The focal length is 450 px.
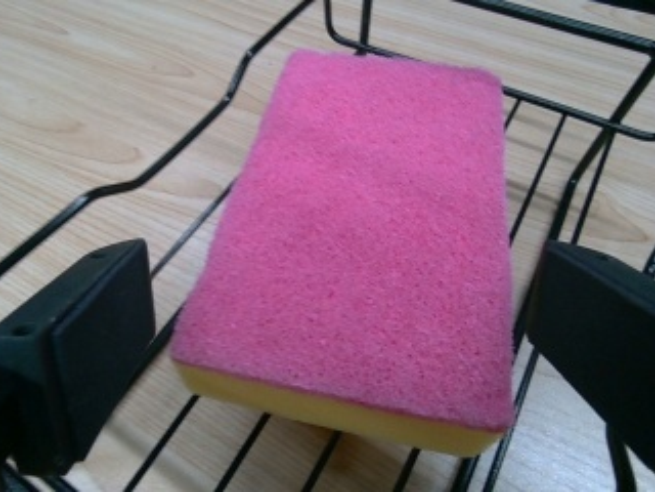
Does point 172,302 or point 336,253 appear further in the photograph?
point 172,302

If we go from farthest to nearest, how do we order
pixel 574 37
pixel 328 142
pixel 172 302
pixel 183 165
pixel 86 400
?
pixel 574 37 > pixel 183 165 > pixel 172 302 > pixel 328 142 > pixel 86 400

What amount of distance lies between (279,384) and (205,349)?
0.57 inches

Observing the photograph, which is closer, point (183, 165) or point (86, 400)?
point (86, 400)

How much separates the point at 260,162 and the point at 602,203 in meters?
0.160

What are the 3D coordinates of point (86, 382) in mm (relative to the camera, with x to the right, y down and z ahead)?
(-37, 21, 66)

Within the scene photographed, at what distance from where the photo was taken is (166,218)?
0.188m

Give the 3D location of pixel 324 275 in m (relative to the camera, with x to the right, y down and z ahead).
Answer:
(-0.001, 0.006, 0.086)

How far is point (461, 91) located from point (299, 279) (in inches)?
2.99

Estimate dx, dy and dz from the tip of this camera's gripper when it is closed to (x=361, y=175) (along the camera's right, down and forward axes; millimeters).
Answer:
(6, -25, 3)

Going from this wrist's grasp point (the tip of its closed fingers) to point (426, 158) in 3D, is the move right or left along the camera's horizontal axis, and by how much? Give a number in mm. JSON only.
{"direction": "right", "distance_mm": 23}

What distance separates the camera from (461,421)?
0.239 feet

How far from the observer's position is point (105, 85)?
0.239 meters

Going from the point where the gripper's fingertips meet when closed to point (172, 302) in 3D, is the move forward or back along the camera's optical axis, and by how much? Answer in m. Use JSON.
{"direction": "forward", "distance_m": 0.053}

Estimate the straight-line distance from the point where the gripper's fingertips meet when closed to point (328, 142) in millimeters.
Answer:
34

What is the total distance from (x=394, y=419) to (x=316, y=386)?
0.014 m

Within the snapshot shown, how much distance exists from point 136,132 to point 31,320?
7.09 inches

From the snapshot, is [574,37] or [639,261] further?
[574,37]

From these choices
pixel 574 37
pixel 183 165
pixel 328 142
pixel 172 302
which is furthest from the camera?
pixel 574 37

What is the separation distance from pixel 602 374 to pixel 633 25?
0.907 ft

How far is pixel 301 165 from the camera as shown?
10.1 centimetres

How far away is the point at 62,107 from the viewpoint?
0.229m

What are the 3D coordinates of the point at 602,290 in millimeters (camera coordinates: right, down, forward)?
(47, 8, 78)

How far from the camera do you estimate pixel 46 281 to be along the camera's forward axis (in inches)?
6.70

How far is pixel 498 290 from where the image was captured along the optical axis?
0.085 meters

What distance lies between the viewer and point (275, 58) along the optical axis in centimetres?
25.2

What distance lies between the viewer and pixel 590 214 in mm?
190
